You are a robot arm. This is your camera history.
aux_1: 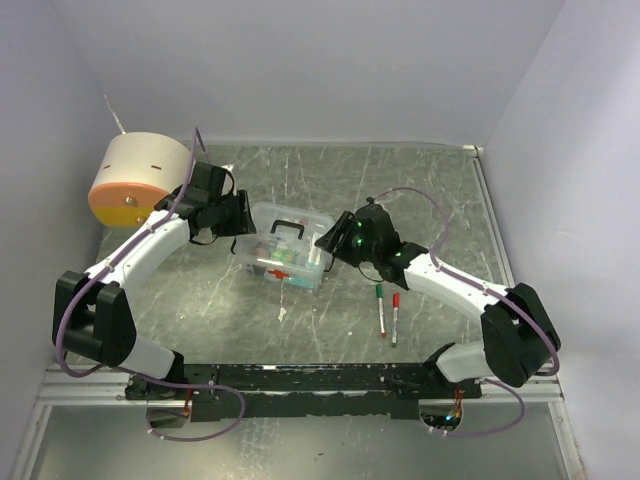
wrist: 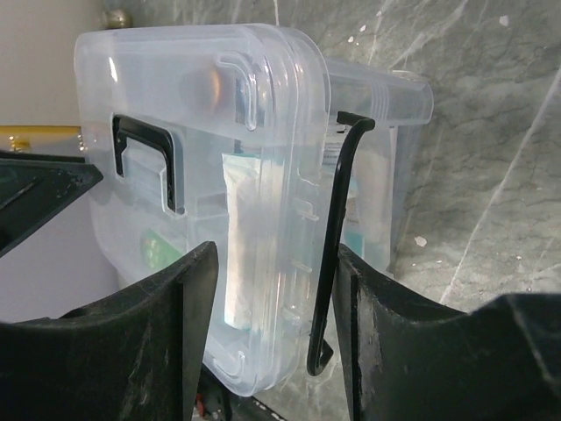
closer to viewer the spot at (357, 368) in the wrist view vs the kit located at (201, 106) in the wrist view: The spot at (357, 368) in the wrist view.
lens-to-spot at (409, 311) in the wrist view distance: 2.9 inches.
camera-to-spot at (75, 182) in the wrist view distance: 9.3 inches.
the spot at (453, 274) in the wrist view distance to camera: 8.5 inches.
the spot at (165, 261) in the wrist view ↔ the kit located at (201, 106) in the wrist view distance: 4.0 inches.
